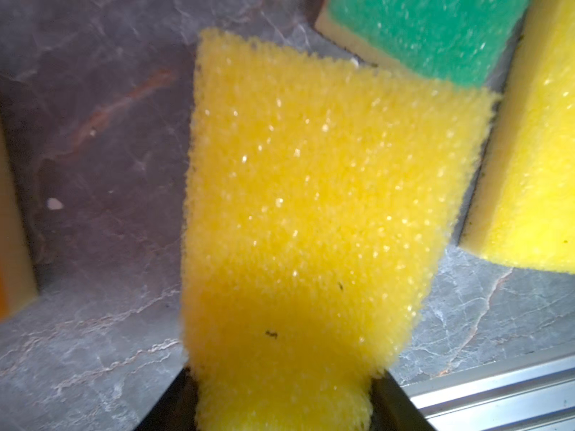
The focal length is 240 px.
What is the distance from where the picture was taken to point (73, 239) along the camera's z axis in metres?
0.118

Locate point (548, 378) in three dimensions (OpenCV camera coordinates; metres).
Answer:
(0.167, 0.097, 0.159)

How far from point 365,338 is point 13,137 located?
0.163 metres

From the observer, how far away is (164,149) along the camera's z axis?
112 millimetres

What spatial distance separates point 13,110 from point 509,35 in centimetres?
20.8

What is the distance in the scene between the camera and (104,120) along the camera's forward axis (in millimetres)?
108

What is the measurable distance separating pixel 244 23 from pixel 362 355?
124 millimetres

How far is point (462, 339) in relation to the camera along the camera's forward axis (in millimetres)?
148

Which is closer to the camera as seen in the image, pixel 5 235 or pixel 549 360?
pixel 5 235

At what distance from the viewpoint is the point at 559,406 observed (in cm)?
16.4

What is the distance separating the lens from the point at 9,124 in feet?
0.345

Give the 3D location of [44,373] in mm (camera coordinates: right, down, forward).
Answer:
(-136, 83, 132)

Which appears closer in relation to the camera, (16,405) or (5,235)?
(5,235)

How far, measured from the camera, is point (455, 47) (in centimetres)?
9.4

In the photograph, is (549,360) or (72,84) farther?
(549,360)

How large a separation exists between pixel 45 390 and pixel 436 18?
256 mm

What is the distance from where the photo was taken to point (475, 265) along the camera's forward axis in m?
0.137

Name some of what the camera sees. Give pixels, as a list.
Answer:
- yellow sponge (313,205)
